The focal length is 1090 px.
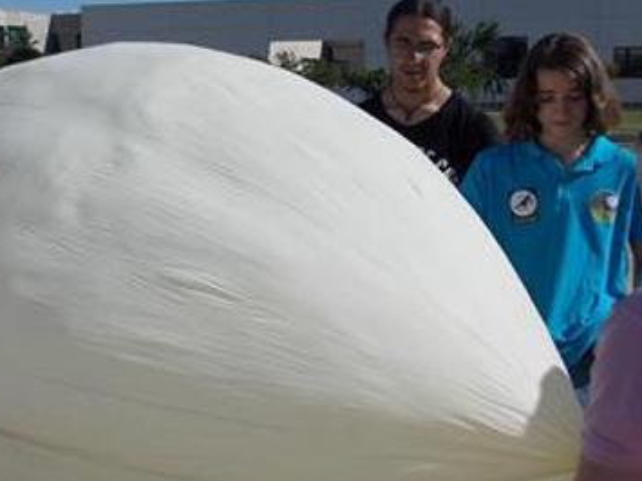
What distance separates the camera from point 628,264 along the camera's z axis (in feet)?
11.2

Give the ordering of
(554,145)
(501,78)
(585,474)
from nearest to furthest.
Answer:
(585,474)
(554,145)
(501,78)

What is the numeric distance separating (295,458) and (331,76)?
42.4 metres

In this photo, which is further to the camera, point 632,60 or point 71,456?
point 632,60

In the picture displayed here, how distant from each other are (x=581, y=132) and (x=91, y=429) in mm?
1923

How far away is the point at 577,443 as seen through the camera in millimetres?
1766

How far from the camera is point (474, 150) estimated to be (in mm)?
3589

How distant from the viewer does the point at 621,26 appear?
53.9 metres

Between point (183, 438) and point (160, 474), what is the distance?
0.34 ft

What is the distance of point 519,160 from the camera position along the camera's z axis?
3163 mm

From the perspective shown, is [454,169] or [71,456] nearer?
[71,456]

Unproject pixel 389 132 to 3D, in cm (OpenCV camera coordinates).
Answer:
(13, -21, 210)

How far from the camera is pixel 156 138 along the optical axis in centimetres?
179

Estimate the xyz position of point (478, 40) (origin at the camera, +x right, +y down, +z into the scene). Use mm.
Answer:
(7231, -9304, 51510)

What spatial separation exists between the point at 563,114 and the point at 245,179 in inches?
64.2

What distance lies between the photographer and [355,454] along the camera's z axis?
1682 mm

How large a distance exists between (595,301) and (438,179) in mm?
1255

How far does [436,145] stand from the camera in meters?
3.53

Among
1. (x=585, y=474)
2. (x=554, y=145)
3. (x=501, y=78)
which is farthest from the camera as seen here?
(x=501, y=78)

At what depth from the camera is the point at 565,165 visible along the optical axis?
3.16 meters

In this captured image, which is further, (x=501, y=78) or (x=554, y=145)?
(x=501, y=78)

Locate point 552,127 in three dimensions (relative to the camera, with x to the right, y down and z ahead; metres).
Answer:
(0.65, -0.32, 3.17)

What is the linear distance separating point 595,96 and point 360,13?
2094 inches
